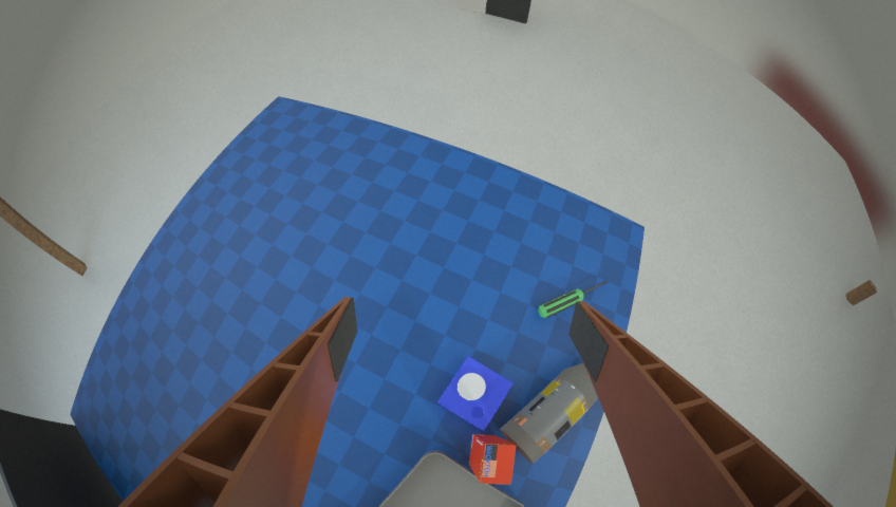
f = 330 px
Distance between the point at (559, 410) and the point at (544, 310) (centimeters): 13 centimeters
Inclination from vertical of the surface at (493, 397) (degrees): 90°
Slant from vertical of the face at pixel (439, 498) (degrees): 90°
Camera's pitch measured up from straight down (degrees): 27°
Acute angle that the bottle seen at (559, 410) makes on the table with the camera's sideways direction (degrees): 39°
